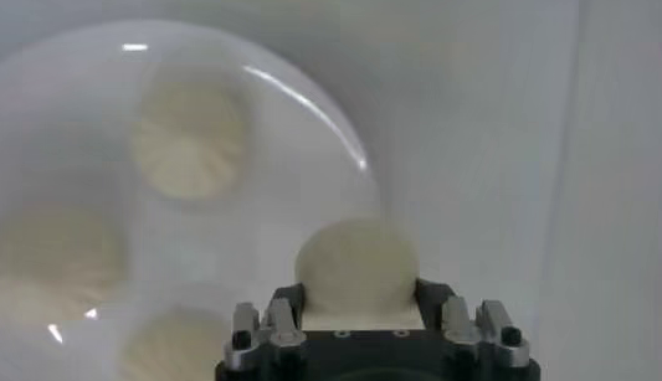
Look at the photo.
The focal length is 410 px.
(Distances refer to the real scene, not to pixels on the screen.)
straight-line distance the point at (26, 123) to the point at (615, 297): 54.1 cm
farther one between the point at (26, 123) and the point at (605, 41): the point at (605, 41)
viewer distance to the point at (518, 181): 40.3 cm
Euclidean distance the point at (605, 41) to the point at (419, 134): 23.1 cm
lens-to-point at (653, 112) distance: 40.8 cm
